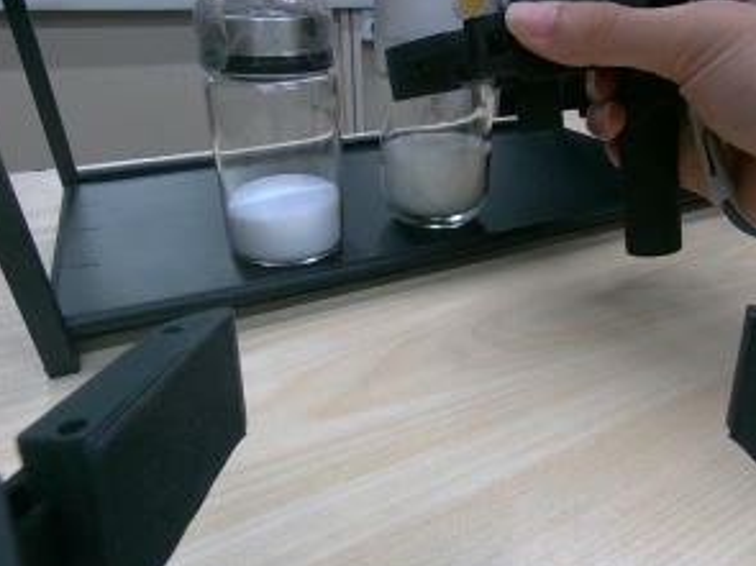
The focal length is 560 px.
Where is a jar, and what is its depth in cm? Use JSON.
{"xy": [272, 90], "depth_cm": 22.2}
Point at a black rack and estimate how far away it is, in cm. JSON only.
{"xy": [147, 270], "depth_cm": 25.8}
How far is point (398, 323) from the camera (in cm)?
24.1
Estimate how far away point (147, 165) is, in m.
0.373
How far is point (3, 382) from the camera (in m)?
0.201
